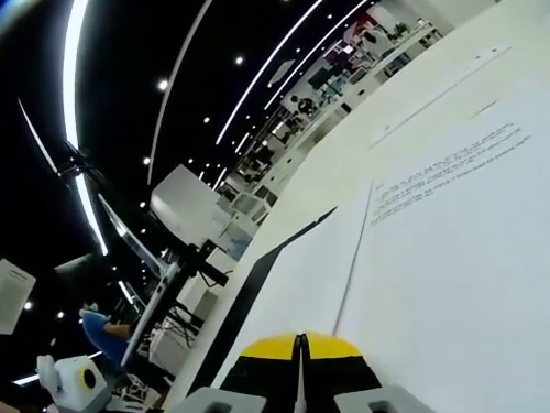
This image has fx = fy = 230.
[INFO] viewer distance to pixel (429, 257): 9.6cm
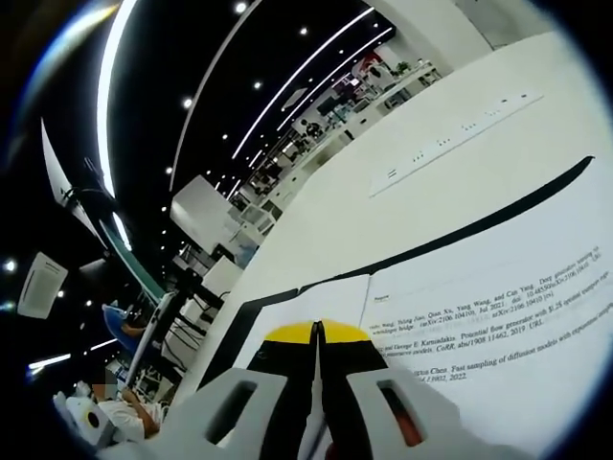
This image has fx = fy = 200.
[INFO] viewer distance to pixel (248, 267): 58.4cm
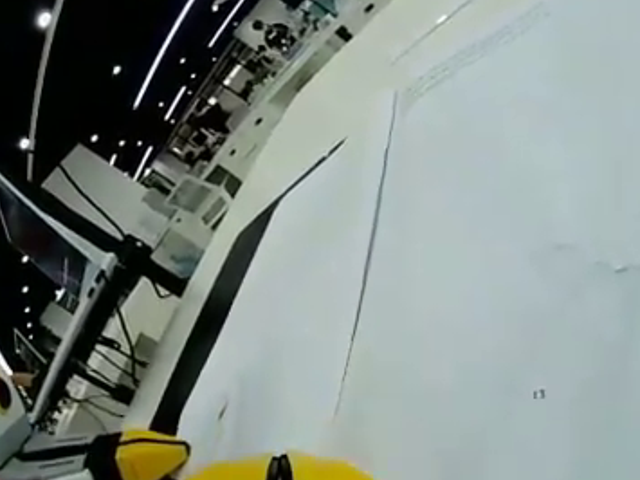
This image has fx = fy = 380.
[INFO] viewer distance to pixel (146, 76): 479.1cm
